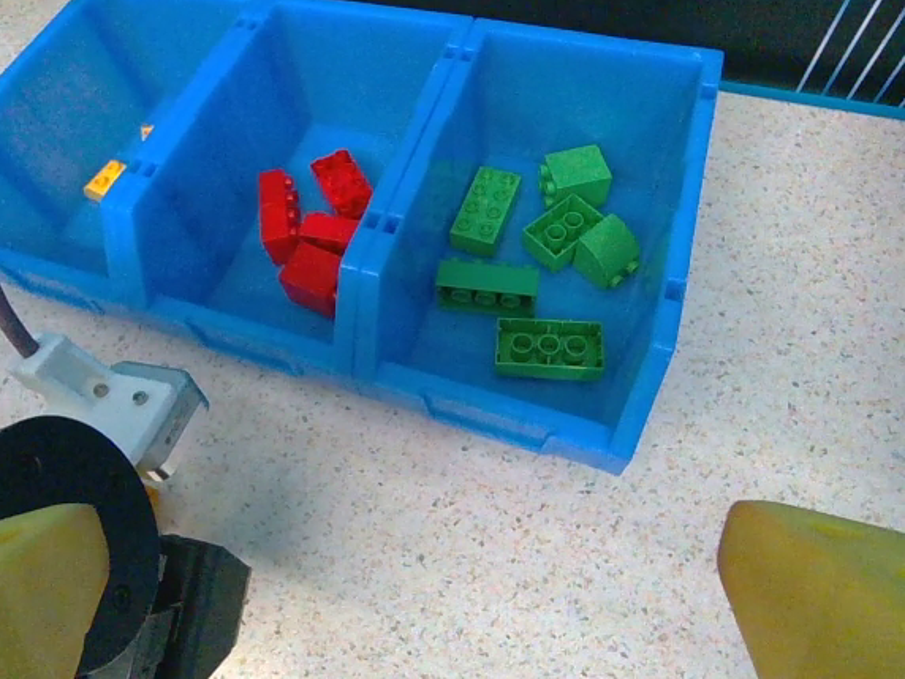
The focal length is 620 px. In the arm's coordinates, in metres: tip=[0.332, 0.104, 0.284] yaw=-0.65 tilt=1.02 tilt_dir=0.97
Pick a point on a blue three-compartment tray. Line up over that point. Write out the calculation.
Blue three-compartment tray: at (249, 81)
Spot straight below the gripper: (458, 643)
Offset right in the image ≈ -0.122 m
Offset up in the image ≈ 0.336 m
Image right, in the arm's axes = (cos(yaw), sin(yaw)) = (cos(-0.65), sin(-0.65)) = (0.796, -0.605)
Image up, in the arm's axes = (-sin(yaw), cos(yaw)) = (0.605, 0.796)
Move = offset right × image right + offset up × image up = -0.122 × (0.796, -0.605) + 0.336 × (0.605, 0.796) = (0.106, 0.341) m
New position = tip + move = (0.332, 0.104) + (0.106, 0.341) = (0.438, 0.445) m
Length of the move = √(0.106² + 0.341²) = 0.357 m
Lined up to begin with (within 0.02 m)? 0.357 ≥ 0.02, so no
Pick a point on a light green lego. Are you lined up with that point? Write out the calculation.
Light green lego: at (576, 171)
Spot straight below the gripper: (458, 643)
Offset right in the image ≈ 0.098 m
Offset up in the image ≈ 0.281 m
Image right, in the arm's axes = (cos(yaw), sin(yaw)) = (cos(-0.65), sin(-0.65)) = (0.796, -0.605)
Image up, in the arm's axes = (-sin(yaw), cos(yaw)) = (0.605, 0.796)
Move = offset right × image right + offset up × image up = 0.098 × (0.796, -0.605) + 0.281 × (0.605, 0.796) = (0.248, 0.164) m
New position = tip + move = (0.332, 0.104) + (0.248, 0.164) = (0.580, 0.268) m
Length of the move = √(0.248² + 0.164²) = 0.297 m
Lined up (within 0.02 m)? 0.297 ≥ 0.02, so no
